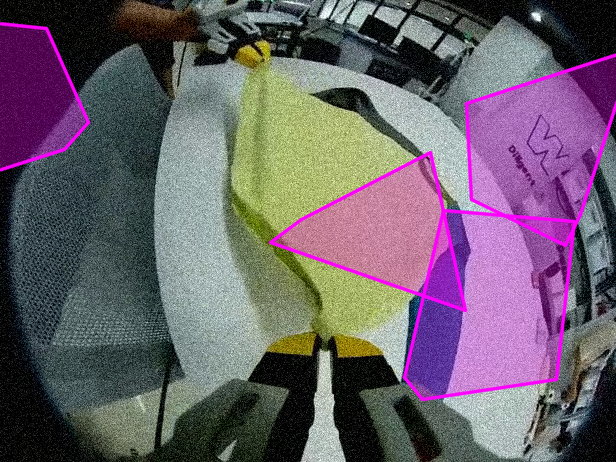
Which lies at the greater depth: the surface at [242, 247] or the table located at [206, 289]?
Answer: surface at [242, 247]
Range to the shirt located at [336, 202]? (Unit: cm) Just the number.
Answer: 24.0
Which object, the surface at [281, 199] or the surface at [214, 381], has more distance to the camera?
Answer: surface at [281, 199]
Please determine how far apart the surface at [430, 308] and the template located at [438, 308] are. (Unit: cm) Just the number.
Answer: 1.8
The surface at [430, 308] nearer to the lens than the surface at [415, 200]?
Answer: yes
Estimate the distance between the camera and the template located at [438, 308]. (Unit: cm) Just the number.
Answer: 24.2
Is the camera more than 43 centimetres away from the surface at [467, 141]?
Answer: yes
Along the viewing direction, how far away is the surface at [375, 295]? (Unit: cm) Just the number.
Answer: 21.0
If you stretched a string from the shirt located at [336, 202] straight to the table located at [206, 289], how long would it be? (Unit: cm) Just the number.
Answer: 17.2
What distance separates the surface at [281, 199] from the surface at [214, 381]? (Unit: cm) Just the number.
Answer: 19.8
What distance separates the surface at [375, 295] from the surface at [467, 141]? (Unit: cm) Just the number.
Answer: 103.8
